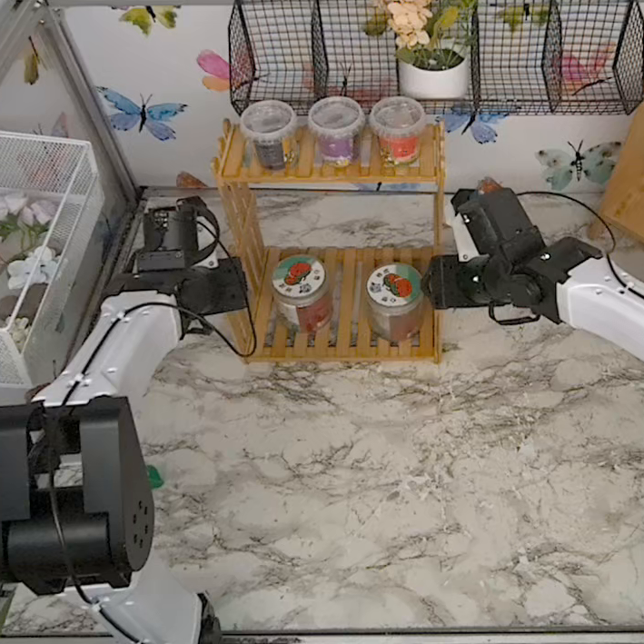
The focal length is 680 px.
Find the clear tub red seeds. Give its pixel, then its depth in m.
(393, 119), 0.847 m
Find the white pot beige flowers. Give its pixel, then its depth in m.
(432, 24), 0.879 m
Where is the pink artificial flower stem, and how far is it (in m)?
(6, 225), 0.755 m
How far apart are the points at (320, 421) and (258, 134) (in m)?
0.401
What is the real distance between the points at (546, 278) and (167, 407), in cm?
60.1
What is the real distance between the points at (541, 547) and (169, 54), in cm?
88.2
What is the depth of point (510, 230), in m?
0.730
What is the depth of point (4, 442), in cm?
46.0
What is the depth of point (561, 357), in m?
1.019
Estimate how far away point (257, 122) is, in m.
0.841
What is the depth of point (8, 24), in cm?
88.9
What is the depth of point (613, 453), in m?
0.924
